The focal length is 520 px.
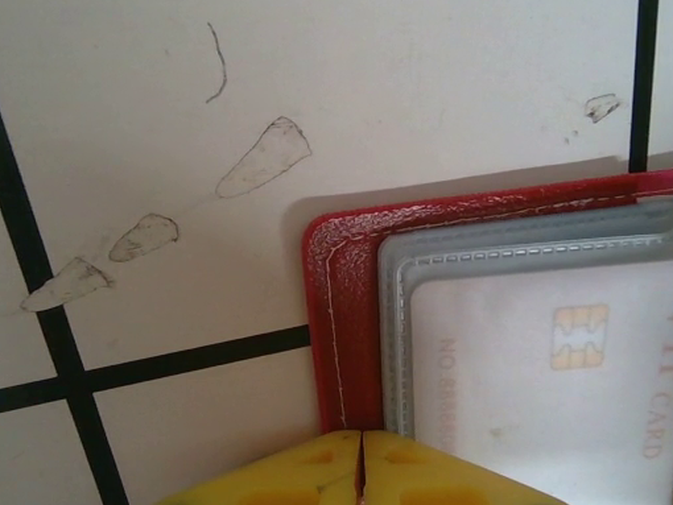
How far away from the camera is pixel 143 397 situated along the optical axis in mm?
84

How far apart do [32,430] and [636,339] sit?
0.096 metres

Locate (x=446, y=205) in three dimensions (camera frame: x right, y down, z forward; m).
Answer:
(0.018, -0.008, 0.085)

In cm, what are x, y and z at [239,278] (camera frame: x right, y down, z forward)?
(-1.5, 0.4, 8.2)

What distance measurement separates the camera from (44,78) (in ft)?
0.225

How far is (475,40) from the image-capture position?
0.259ft

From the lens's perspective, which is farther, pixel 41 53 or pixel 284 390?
pixel 284 390

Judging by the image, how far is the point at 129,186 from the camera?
7.5 centimetres

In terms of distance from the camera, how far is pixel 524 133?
85 millimetres

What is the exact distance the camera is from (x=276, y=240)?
0.267 ft

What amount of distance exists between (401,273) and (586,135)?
0.041 meters

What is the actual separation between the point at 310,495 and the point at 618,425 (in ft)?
0.178

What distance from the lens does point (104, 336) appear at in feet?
0.262

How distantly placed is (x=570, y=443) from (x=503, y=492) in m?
0.028

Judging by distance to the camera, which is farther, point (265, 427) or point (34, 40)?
point (265, 427)

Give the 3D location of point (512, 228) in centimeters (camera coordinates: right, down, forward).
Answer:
(2.9, -0.4, 8.5)

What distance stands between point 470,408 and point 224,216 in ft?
0.163

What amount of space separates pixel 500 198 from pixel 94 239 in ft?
0.208

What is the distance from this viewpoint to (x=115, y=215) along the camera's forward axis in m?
0.075

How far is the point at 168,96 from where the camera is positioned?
0.238ft
